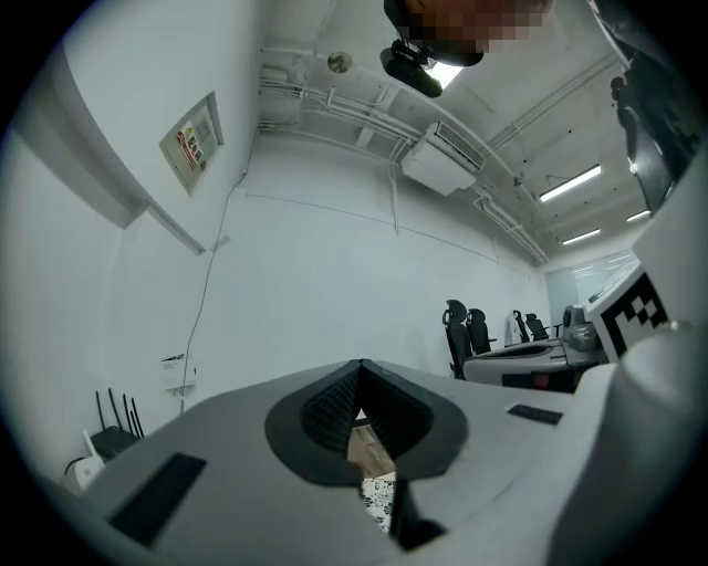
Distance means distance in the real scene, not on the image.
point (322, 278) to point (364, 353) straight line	2.4 feet
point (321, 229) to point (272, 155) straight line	3.2 feet
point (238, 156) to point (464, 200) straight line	10.4 feet
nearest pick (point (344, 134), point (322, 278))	point (322, 278)
